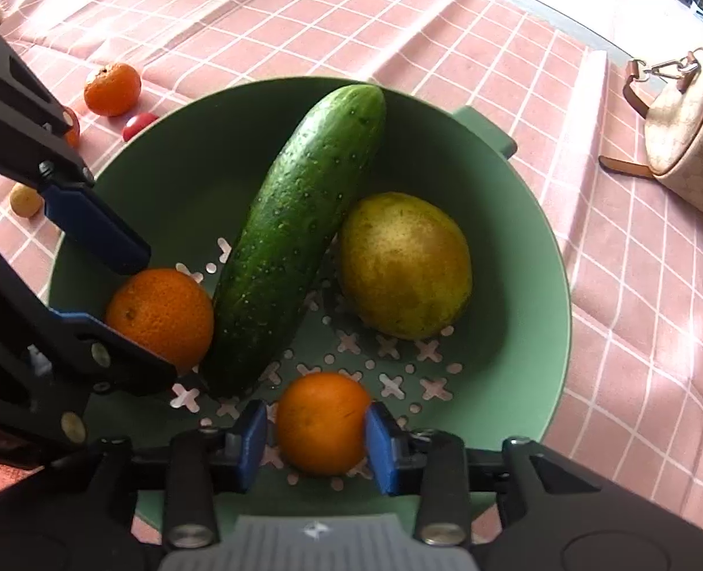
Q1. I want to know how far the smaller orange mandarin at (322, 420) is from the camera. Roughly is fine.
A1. 0.14 m.

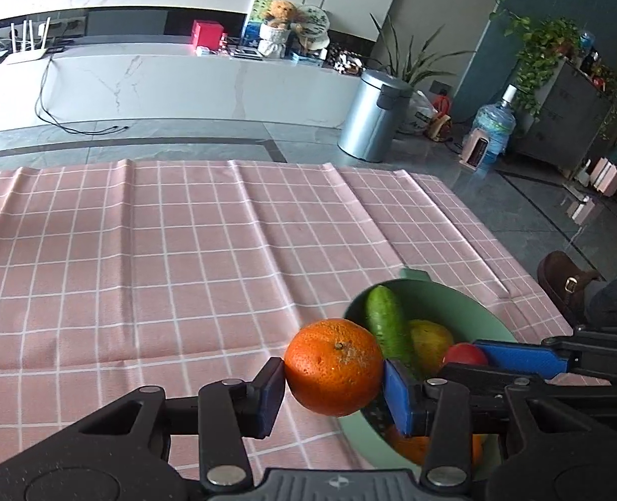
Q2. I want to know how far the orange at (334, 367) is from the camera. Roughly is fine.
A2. 0.13 m.

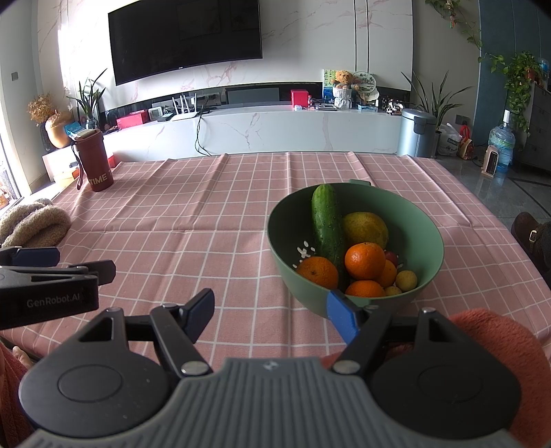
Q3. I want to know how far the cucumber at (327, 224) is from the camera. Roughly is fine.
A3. 0.28 m.

